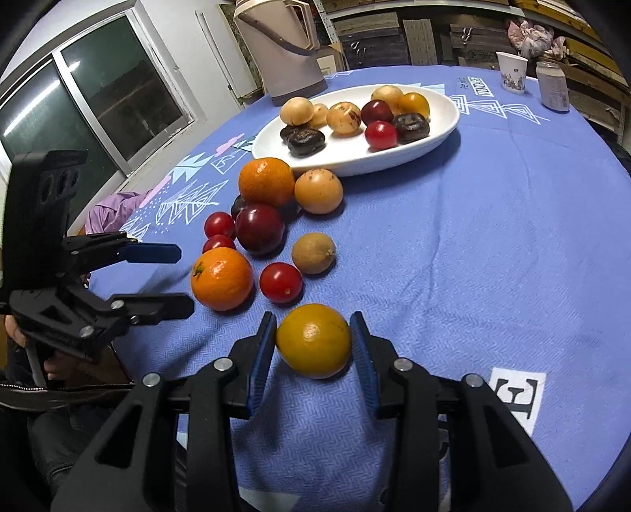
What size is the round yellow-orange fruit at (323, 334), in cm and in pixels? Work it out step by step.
Actual span: about 3.3 cm
Opposite edges: (288, 365), (343, 317)
Apparent span = sqrt((343 - 288)^2 + (365 - 317)^2) = 73 px
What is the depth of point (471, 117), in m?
0.236
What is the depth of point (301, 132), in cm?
25.9
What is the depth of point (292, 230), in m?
0.204
